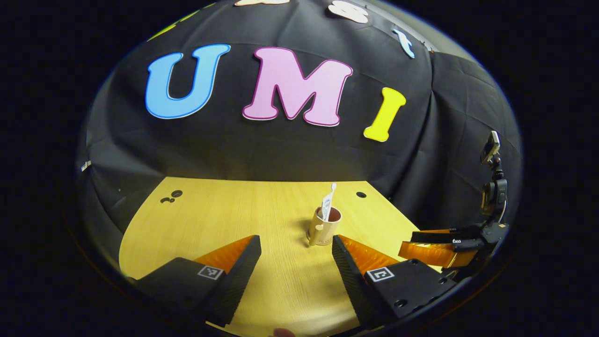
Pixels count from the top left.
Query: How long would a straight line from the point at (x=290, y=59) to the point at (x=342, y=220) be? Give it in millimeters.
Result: It comes to 655 millimeters.
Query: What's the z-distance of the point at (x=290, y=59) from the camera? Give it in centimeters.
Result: It's about 35.8 centimeters away.
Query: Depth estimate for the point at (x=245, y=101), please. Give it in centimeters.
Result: 41.4 centimeters.
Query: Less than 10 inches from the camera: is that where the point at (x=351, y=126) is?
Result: no
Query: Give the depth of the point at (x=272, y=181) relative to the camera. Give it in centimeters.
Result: That's 66.4 centimeters.
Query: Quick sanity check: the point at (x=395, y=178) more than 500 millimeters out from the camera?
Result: yes
